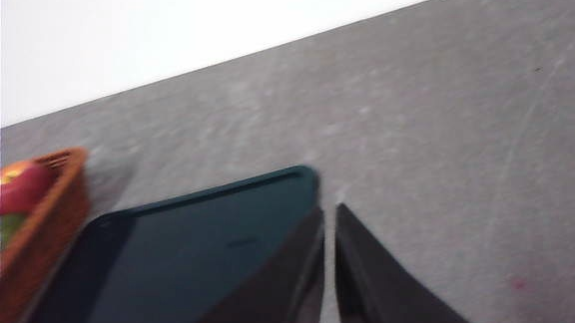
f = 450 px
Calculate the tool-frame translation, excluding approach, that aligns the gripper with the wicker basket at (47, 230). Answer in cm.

To center the wicker basket at (47, 230) on the tool axis, the gripper moves 28.3cm left and 20.5cm down.

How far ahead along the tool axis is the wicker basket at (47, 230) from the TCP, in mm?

The axial distance from the jaws to the wicker basket at (47, 230) is 279mm.

